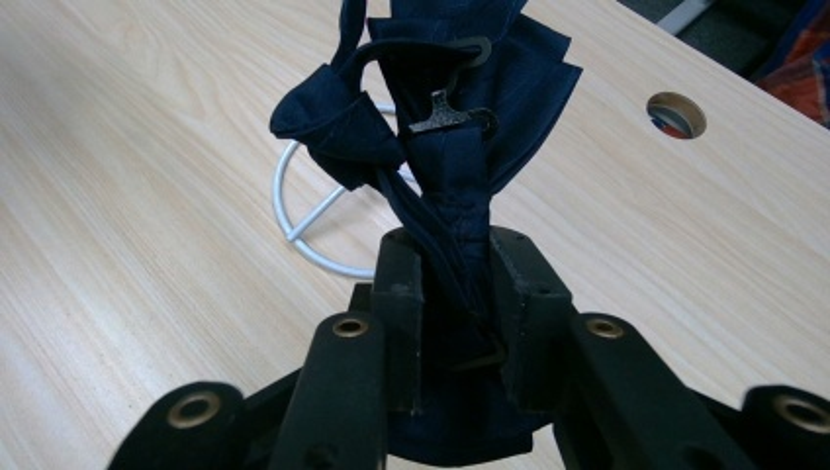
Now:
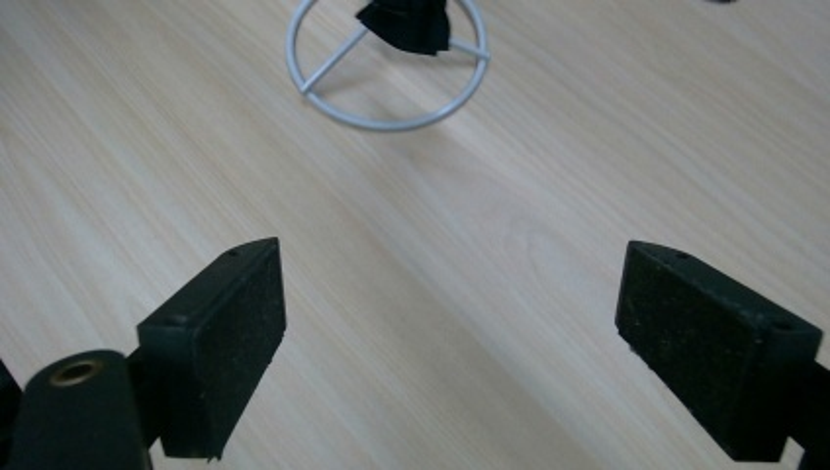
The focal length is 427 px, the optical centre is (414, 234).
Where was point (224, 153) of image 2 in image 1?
[207, 306]
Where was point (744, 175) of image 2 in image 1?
[725, 313]
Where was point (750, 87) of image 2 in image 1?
[720, 221]
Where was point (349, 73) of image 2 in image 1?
[336, 216]
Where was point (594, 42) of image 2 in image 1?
[572, 179]
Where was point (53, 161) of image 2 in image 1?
[21, 320]
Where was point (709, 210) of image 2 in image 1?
[696, 352]
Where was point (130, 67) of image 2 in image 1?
[111, 213]
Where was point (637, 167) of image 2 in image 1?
[623, 308]
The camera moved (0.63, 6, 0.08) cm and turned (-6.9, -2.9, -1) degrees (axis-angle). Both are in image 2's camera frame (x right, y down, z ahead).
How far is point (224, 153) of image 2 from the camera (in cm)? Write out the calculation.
Match in image 1: (207, 306)
Lens distortion: small
Without the rotation = (207, 306) rotated by (6.9, 2.9, 1) degrees = (235, 250)
Disparity in y = 250 - 153 = 97 px
Pixels from centre = 250 - 234 = 16 px
Depth = (focal length · move down - pixels from centre · move ahead) / disparity = (427 · 6 - 16 · 0.08) / 97 = (2562 - 1.28) / 97 = 2560.72 / 97 = 26.4 cm
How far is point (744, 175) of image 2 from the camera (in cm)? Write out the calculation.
Match in image 1: (725, 313)
Lens distortion: small
Without the rotation = (725, 313) rotated by (6.9, 2.9, 1) degrees = (753, 268)
Disparity in y = 268 - 175 = 93 px
Pixels from centre = 268 - 234 = 34 px
Depth = (focal length · move down - pixels from centre · move ahead) / disparity = (427 · 6 - 34 · 0.08) / 93 = (2562 - 2.72) / 93 = 2559.28 / 93 = 27.5 cm
